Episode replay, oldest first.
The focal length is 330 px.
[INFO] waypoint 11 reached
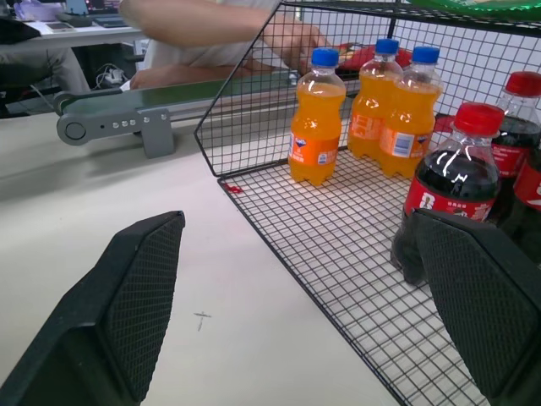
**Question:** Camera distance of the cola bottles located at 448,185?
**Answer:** 27.4 centimetres

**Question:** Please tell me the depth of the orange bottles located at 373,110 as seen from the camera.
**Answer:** 46.7 centimetres

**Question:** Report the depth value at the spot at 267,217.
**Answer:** 37.7 centimetres

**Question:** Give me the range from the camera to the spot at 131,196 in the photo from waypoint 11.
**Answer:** 40.5 centimetres

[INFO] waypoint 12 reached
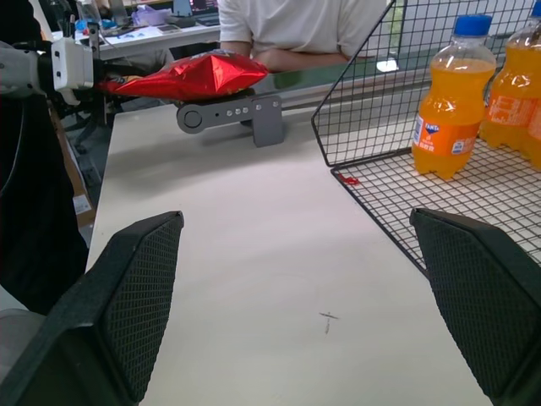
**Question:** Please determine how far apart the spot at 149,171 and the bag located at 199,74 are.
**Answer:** 14.4 centimetres

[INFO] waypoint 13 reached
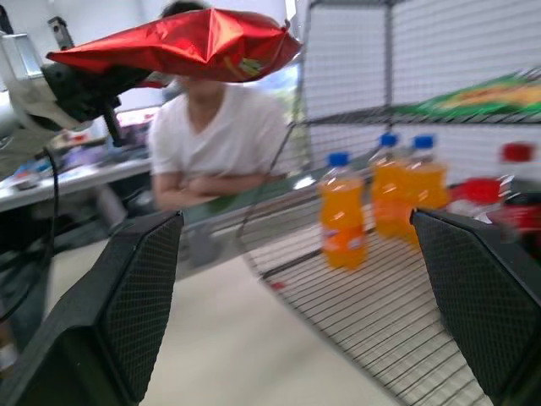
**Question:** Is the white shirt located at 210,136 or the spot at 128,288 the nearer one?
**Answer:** the spot at 128,288

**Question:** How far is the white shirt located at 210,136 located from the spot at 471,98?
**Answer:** 75.5 centimetres

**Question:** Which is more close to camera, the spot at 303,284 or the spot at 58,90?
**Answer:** the spot at 58,90

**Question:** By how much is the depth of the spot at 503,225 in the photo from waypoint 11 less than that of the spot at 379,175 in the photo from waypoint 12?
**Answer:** 5.7 centimetres

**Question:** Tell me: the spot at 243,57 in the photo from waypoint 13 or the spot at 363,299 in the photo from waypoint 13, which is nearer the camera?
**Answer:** the spot at 243,57 in the photo from waypoint 13

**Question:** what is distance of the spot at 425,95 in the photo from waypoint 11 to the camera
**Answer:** 41.5 centimetres

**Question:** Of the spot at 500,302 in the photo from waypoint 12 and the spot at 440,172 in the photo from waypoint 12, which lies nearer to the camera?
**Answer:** the spot at 500,302 in the photo from waypoint 12

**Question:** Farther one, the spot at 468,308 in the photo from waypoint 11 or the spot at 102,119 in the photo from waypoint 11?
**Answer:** the spot at 102,119 in the photo from waypoint 11

